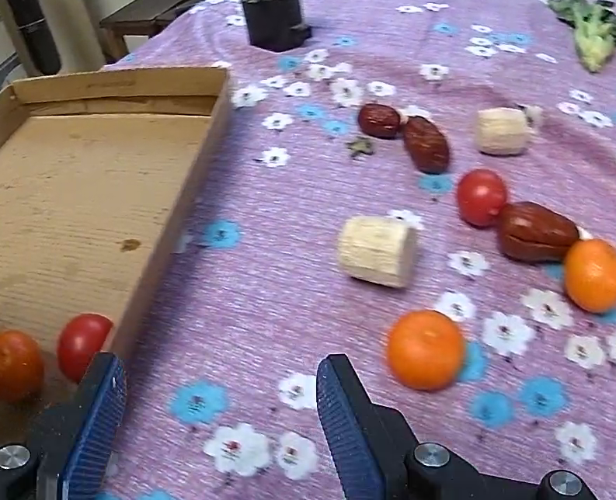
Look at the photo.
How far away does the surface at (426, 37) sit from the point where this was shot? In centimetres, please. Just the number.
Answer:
41.5
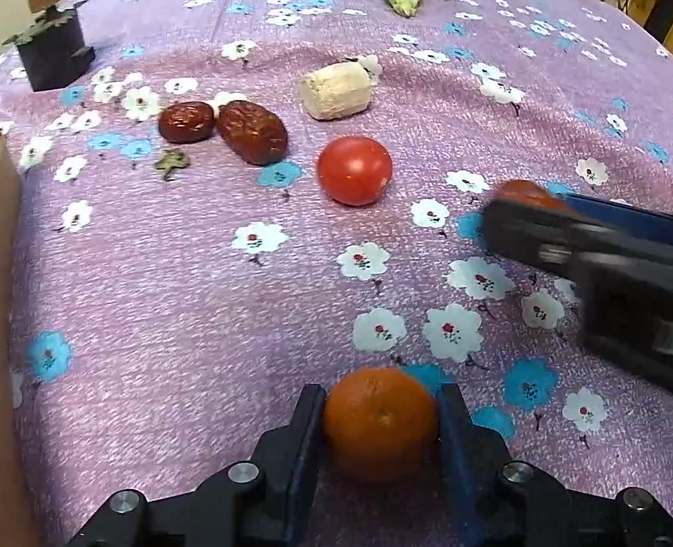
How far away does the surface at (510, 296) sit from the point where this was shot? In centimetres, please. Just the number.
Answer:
15.4
